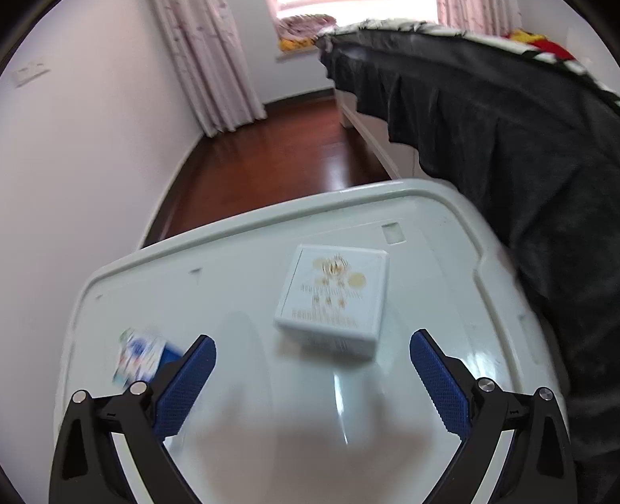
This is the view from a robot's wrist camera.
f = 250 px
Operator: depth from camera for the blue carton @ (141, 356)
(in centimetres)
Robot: 15.4
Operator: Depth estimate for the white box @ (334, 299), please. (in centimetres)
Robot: 13.5
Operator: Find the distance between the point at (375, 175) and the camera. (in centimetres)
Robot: 92.5
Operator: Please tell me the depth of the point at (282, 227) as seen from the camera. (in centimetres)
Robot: 27.3
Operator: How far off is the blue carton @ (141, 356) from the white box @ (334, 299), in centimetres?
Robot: 16.5
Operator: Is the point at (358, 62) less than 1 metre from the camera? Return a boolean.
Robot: true
